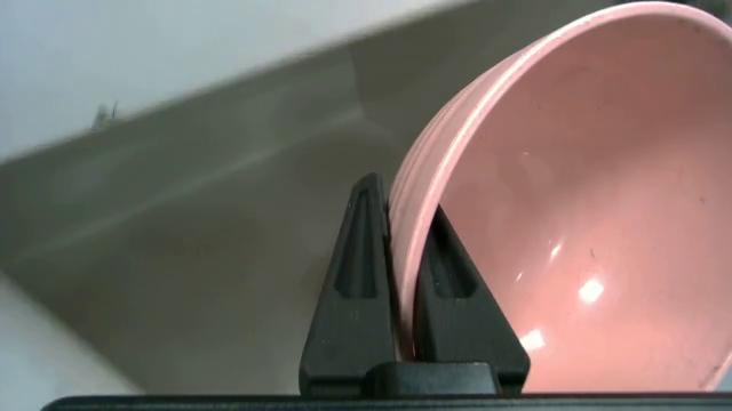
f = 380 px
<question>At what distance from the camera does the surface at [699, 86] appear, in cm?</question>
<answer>12.3</answer>
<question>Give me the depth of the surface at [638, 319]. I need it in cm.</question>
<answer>16.2</answer>
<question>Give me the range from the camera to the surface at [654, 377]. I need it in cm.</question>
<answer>15.3</answer>
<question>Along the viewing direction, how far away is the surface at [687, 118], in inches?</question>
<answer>5.2</answer>
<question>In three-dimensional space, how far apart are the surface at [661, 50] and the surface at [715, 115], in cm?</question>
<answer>4.4</answer>
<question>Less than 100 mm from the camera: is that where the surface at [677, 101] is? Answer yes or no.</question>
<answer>no</answer>
